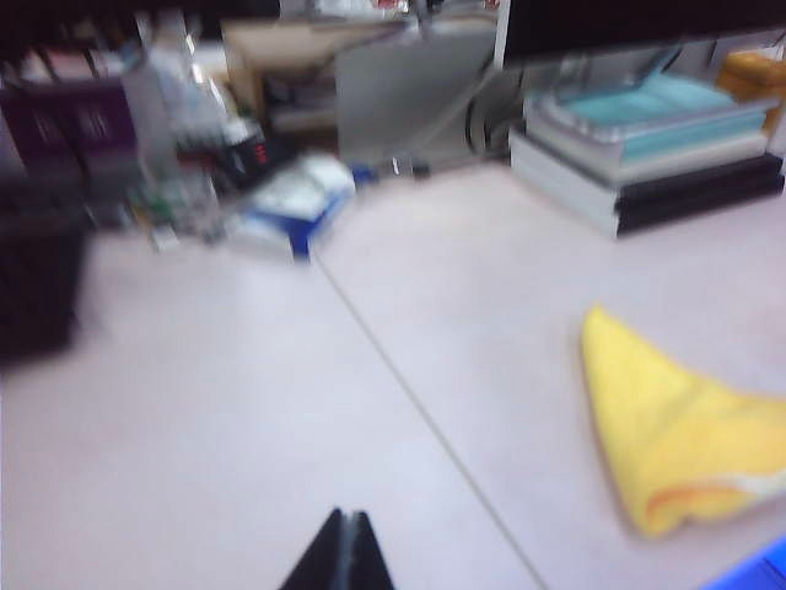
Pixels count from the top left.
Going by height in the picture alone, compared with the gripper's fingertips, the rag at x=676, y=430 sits higher.
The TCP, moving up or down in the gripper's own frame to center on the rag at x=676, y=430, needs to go 18.1 cm down.
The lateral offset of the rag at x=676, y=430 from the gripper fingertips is 18.9 cm right.
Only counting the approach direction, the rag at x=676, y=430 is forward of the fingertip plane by 22.2 cm.
